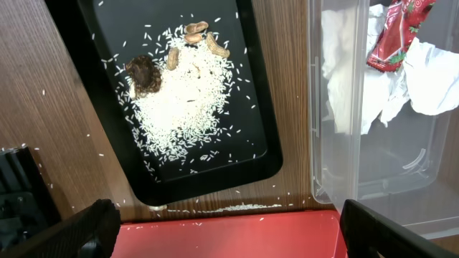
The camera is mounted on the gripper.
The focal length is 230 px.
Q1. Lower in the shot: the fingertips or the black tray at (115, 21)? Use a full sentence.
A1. In the shot, the fingertips appear lower than the black tray at (115, 21).

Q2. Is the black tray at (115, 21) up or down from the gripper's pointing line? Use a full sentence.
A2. In the gripper's frame, the vertical direction toward the black tray at (115, 21) is up.

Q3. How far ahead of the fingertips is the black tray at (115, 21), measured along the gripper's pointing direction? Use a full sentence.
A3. The black tray at (115, 21) lies ahead of the gripper tips, along the gripper axis, by 21.2 centimetres.

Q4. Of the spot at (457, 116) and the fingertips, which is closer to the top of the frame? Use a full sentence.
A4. The spot at (457, 116) is closer to the top edge than the fingertips.

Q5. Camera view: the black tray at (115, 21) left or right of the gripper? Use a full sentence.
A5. To reach the black tray at (115, 21), the hand has to go left.

